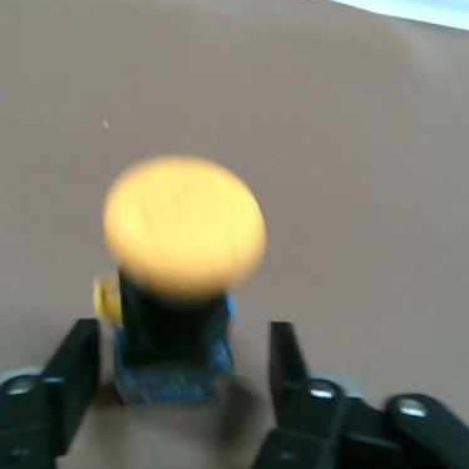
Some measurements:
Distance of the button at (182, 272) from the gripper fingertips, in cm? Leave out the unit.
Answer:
6.7
